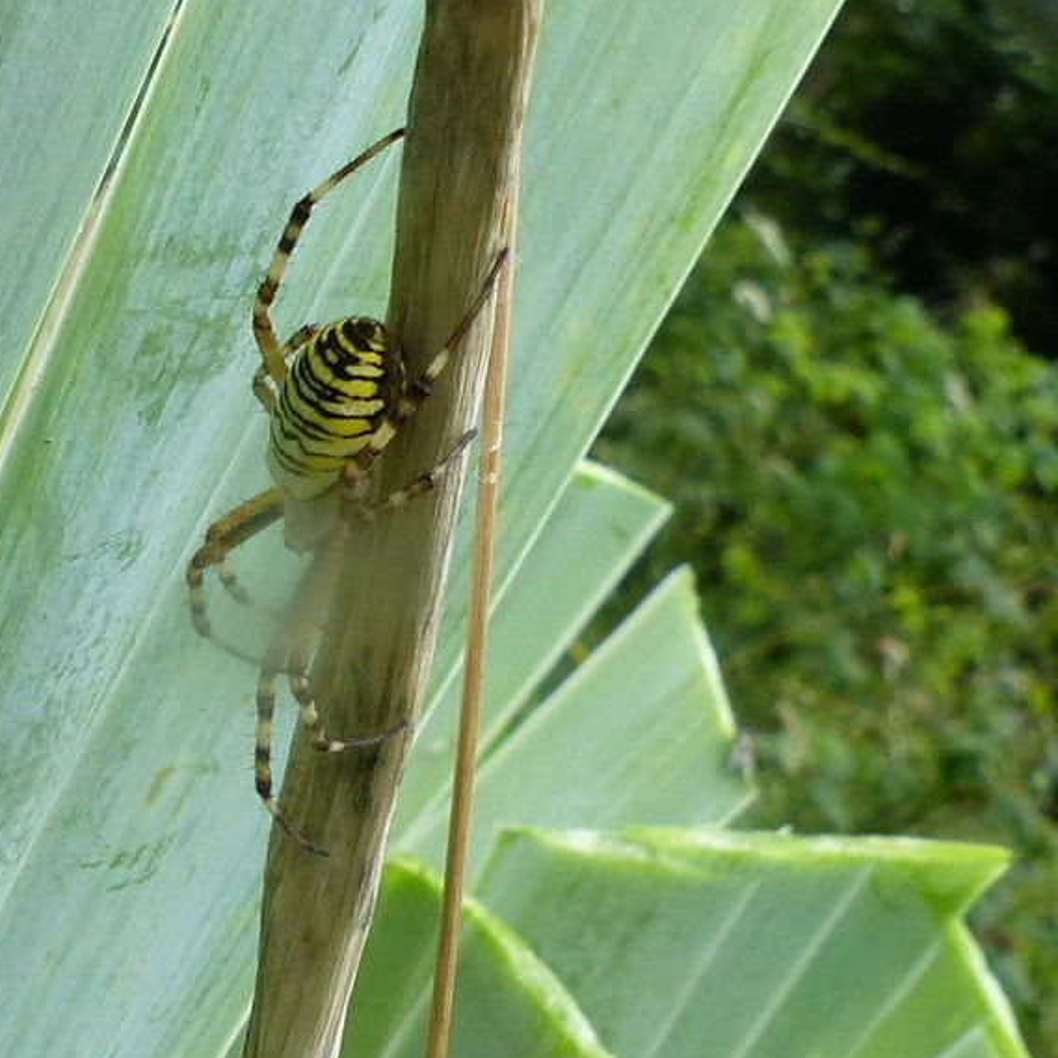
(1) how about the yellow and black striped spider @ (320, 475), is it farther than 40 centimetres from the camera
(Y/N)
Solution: N
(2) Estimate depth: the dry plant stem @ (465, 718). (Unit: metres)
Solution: ~0.136 metres
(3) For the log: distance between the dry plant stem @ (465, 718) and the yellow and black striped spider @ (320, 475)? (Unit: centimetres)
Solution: ~3.0 centimetres
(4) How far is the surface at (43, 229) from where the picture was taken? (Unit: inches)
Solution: ~6.2 inches
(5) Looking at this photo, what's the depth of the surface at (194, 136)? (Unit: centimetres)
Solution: ~16.0 centimetres
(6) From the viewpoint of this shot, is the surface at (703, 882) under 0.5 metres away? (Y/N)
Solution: Y
